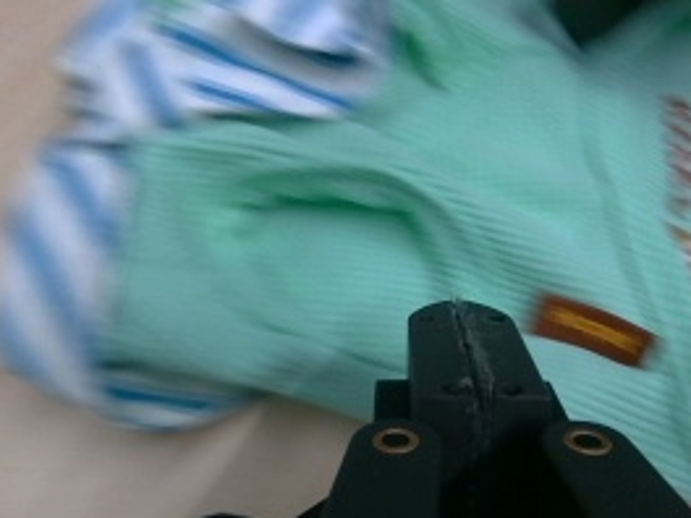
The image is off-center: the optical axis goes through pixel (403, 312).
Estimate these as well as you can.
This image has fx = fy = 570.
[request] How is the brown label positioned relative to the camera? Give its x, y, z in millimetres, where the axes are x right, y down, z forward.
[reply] (42, 3, 139)
